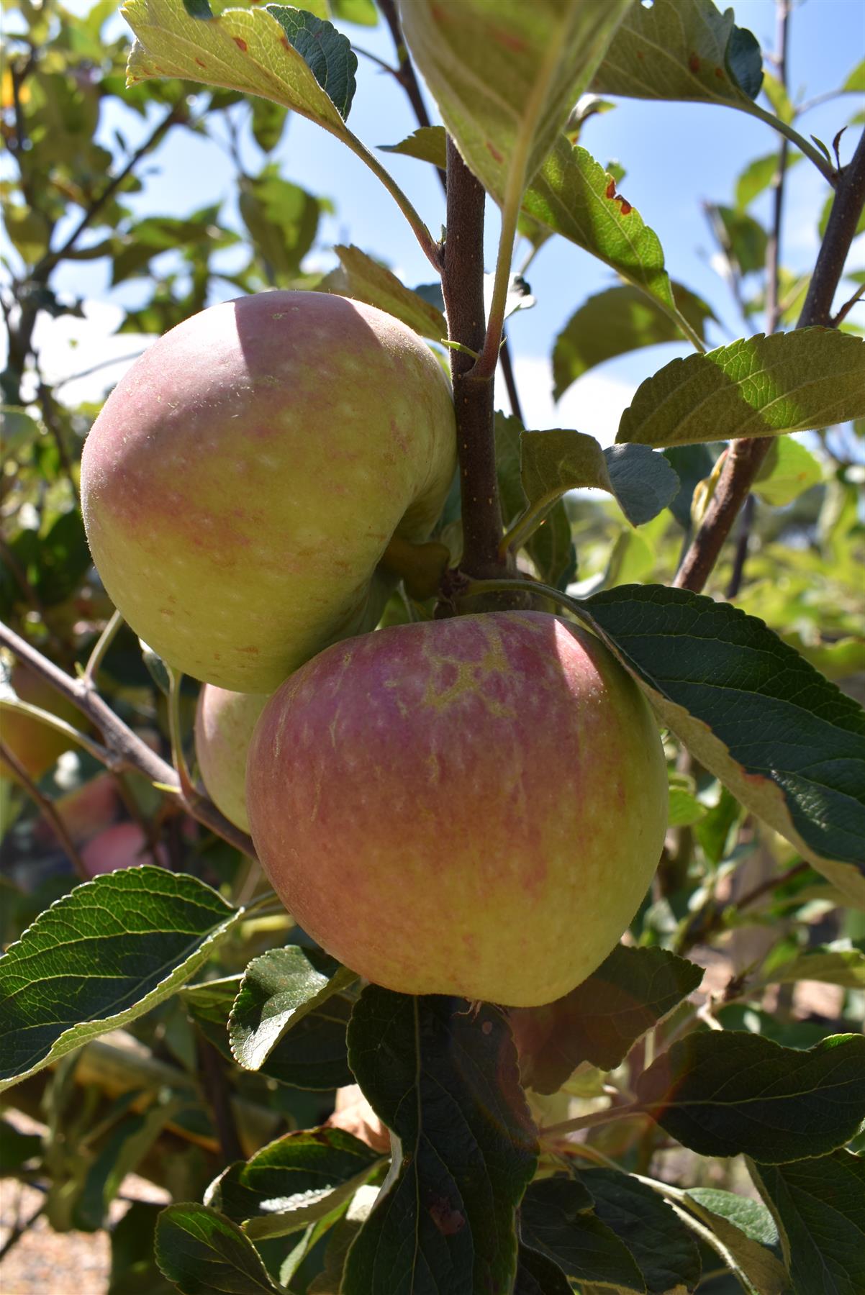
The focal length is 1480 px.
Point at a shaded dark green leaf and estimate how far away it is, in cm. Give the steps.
Position in the image: (601, 1014)
Opposite edges: (521, 1065), (686, 961)
Apparent size = √((686 − 521)² + (1065 − 961)²) = 195 px
True size ≈ 4.0 cm
Distance from the camera = focal length × true size ÷ apparent size = 1480 × 4.0 ÷ 195 = 30.4 cm
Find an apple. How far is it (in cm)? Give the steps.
Position in the image: (460, 806)
Opposite edges: (246, 783), (662, 825)
Apparent size = √((662 − 246)² + (825 − 783)²) = 418 px
True size ≈ 7.2 cm
Distance from the camera = focal length × true size ÷ apparent size = 1480 × 7.2 ÷ 418 = 25.5 cm
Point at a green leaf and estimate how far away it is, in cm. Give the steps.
Position in the image: (576, 211)
Opposite edges: (429, 126), (688, 312)
Apparent size = √((688 − 429)² + (312 − 126)²) = 319 px
True size ≈ 6.8 cm
Distance from the camera = focal length × true size ÷ apparent size = 1480 × 6.8 ÷ 319 = 31.5 cm
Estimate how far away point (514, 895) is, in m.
0.251
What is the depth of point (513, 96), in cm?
22.1
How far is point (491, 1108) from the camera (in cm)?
27.2
